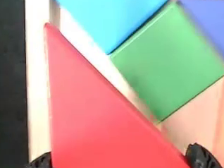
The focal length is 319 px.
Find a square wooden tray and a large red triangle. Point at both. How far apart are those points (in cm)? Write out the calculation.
Square wooden tray: at (36, 35), depth ≈ 14.5 cm
Large red triangle: at (98, 163), depth ≈ 12.3 cm
Offset in the image plane ≈ 6.2 cm
Depth offset = 14.5 − 12.3 = 2.2 cm
Distance = √(offset in the image plane² + depth offset²) = √(6.2² + 2.2²) = 6.6 cm
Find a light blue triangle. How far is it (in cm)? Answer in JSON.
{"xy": [111, 15], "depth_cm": 13.5}
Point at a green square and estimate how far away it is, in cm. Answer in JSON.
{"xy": [170, 60], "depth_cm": 13.5}
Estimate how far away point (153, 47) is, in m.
0.134
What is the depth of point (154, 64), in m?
0.136
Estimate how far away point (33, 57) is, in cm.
14.7
